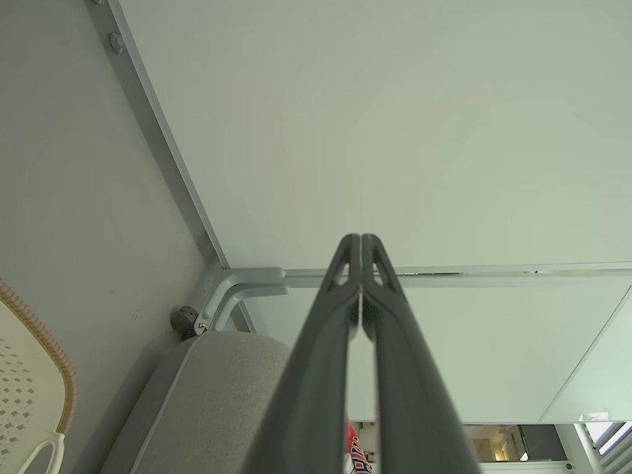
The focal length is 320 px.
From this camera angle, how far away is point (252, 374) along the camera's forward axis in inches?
24.42

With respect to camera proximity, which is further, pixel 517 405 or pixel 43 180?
pixel 517 405

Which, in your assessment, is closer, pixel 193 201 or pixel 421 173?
pixel 421 173

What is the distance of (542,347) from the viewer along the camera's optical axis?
3.101 feet

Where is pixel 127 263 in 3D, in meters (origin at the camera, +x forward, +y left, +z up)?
(0.663, 0.363, -0.052)

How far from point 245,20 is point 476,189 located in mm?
540

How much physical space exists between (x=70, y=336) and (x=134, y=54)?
0.488 metres

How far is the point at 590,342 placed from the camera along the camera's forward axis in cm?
90.0

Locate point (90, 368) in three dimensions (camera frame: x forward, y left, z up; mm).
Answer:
(577, 378, -222)

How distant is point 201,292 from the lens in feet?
3.004

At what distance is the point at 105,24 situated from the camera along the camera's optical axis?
0.604 m

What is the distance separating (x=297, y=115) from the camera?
617 mm

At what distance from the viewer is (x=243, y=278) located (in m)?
0.913

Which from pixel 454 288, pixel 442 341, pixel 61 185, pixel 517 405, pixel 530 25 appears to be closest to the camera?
pixel 530 25

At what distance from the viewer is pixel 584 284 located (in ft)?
2.506

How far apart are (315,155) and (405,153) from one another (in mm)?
184

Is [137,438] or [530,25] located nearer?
[530,25]

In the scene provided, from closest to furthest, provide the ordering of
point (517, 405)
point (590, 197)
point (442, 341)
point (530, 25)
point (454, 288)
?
1. point (530, 25)
2. point (590, 197)
3. point (454, 288)
4. point (442, 341)
5. point (517, 405)

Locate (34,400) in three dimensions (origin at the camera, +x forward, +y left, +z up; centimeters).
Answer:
(37.5, 30.9, -18.0)

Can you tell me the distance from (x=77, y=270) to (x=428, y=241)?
27.39 inches

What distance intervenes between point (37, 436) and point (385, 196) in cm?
64.2

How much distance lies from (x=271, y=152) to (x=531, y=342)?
0.945 meters

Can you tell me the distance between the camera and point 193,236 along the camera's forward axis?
34.75 inches
